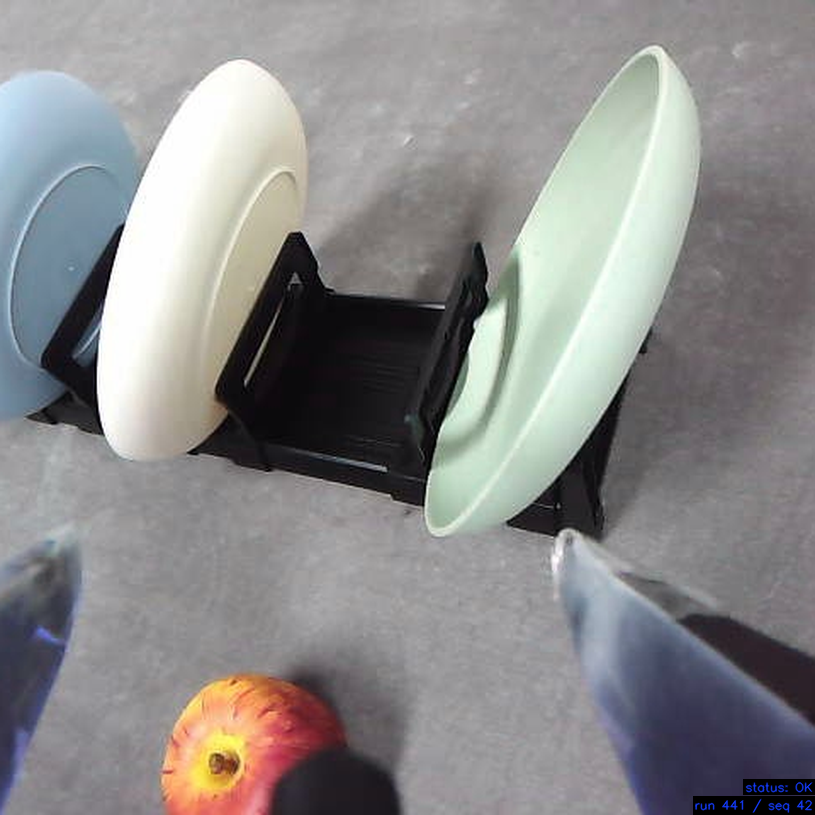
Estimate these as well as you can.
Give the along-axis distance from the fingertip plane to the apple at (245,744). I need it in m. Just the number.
0.112
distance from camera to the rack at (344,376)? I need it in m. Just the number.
0.444
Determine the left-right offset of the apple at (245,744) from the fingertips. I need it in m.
left: 0.029
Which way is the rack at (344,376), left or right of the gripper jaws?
right
